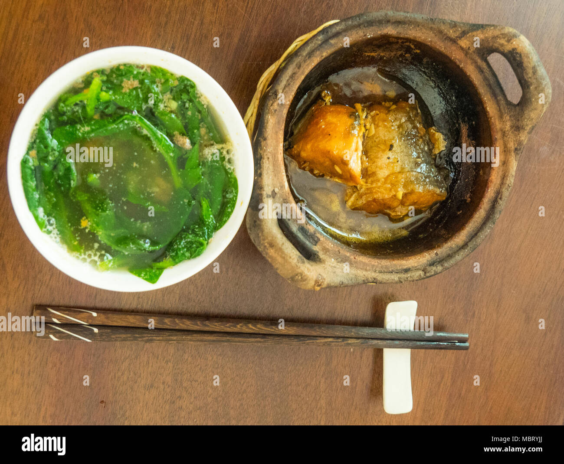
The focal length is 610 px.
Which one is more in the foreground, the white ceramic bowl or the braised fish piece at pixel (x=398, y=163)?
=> white ceramic bowl
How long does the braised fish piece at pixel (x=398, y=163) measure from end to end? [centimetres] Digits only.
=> 6.2
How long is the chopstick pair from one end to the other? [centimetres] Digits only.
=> 24.0
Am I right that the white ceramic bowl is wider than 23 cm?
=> No
